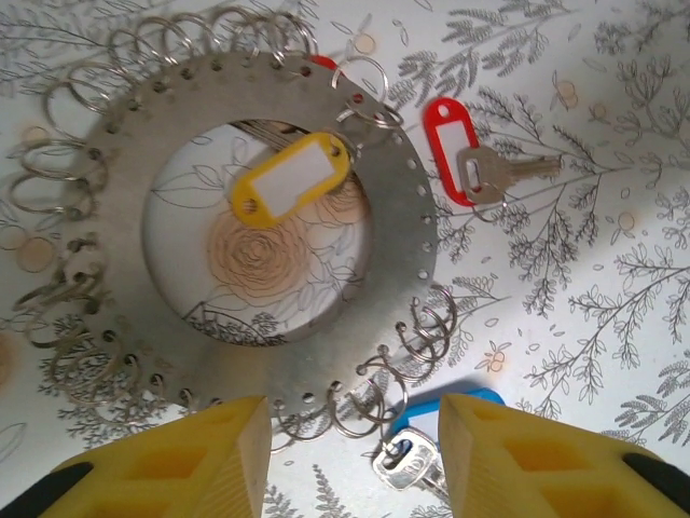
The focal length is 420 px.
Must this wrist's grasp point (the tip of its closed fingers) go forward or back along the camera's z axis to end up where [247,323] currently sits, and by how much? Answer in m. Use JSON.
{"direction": "forward", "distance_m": 0.069}

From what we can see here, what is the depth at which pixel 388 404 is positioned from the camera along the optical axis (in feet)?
0.562

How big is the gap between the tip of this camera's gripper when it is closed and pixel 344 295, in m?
0.079

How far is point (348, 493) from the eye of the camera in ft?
0.544

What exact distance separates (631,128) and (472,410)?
194 millimetres

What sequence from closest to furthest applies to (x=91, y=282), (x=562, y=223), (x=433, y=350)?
(x=91, y=282) < (x=433, y=350) < (x=562, y=223)

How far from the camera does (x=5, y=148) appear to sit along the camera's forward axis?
5.85 inches

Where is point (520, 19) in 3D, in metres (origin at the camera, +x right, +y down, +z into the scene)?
(0.081, -0.113, 0.196)

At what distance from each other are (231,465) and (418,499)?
134 millimetres

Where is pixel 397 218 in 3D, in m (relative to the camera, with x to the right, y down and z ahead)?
(0.020, -0.017, 0.170)

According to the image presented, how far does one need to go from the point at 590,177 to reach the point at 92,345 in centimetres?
22.4

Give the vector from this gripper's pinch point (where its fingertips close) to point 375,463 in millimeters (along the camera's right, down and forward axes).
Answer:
(9, 48, 75)

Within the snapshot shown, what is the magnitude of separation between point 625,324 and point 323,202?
0.504 ft

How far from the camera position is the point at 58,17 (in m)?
0.155

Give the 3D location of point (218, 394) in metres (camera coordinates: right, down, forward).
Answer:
(-0.048, 0.049, 0.154)

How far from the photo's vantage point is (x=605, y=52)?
20.5 centimetres

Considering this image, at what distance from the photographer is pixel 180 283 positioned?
15.8 cm

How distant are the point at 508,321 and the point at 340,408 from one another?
0.271ft

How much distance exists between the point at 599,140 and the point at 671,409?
133 mm

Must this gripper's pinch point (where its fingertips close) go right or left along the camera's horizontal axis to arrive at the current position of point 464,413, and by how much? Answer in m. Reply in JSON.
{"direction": "right", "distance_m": 0.020}

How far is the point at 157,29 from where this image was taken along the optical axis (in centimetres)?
16.2

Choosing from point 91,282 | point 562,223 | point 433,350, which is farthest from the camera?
point 562,223

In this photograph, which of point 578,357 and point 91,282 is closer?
point 91,282

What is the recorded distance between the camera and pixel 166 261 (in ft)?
0.517

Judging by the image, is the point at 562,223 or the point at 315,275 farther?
the point at 562,223

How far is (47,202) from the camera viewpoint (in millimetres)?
150

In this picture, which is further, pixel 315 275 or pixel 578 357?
pixel 578 357
